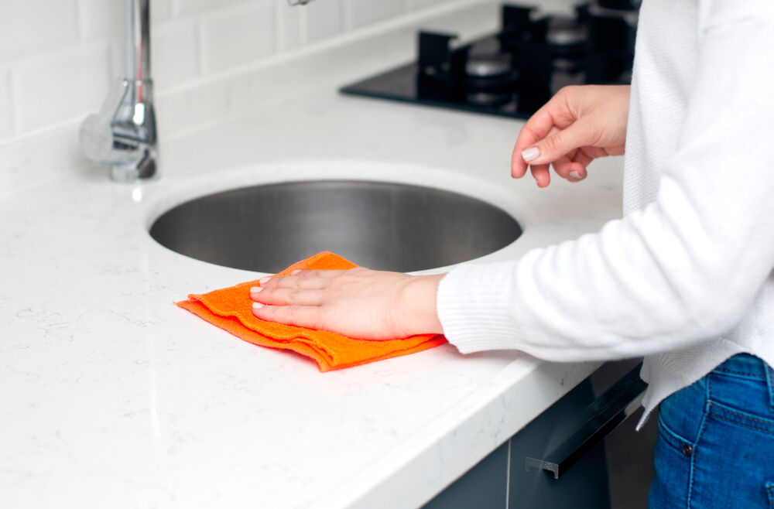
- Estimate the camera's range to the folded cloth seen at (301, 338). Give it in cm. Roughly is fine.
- 125 centimetres
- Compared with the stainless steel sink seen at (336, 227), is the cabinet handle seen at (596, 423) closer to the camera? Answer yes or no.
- yes
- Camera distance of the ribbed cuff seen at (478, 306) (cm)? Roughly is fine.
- 123 centimetres
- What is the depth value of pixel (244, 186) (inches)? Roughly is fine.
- 69 inches
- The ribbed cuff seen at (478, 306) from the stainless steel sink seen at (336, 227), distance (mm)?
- 619 millimetres
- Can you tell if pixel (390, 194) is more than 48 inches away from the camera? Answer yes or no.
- yes
